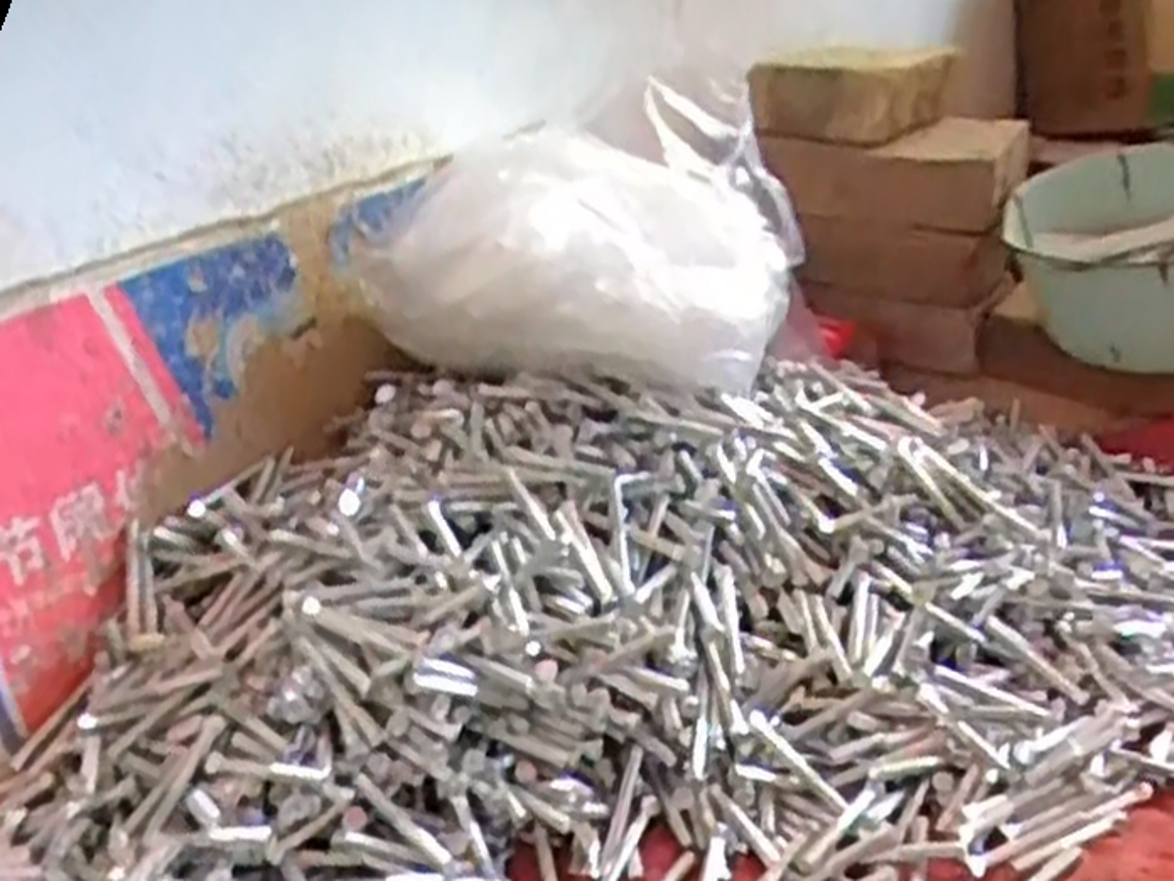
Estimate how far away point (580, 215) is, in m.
0.651
